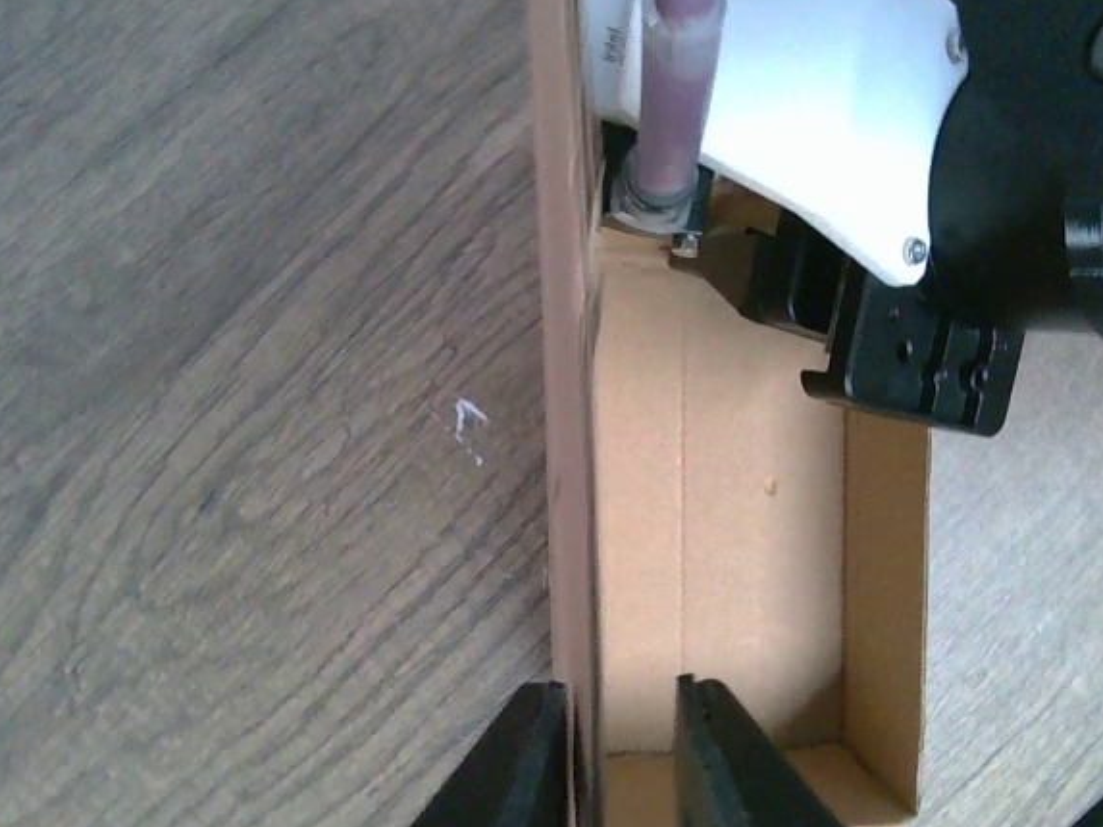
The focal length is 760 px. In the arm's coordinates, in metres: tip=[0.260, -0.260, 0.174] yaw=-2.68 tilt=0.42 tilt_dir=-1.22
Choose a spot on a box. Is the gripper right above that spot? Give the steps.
Box: pixel (740, 520)
Where the gripper would land: (600, 543)
Gap right in the picture ~ 0.047 m
Gap up in the picture ~ 0.008 m
Picture right, in the arm's axes = (cos(yaw), sin(yaw)) = (cos(-2.68), sin(-2.68)) = (-0.895, -0.445)
Picture up, in the arm's axes = (-sin(yaw), cos(yaw)) = (0.445, -0.895)
Move = gap right * picture right + gap up * picture up = 0.047 * (-0.895, -0.445) + 0.008 * (0.445, -0.895) = (-0.039, -0.028) m
Target = tip + move = (0.260, -0.260) + (-0.039, -0.028) = (0.221, -0.288) m
Length of the move = sqrt((-0.039)**2 + (-0.028)**2) = 0.048 m
Lined up (within 0.02 m)? 0.048 >= 0.02, so no
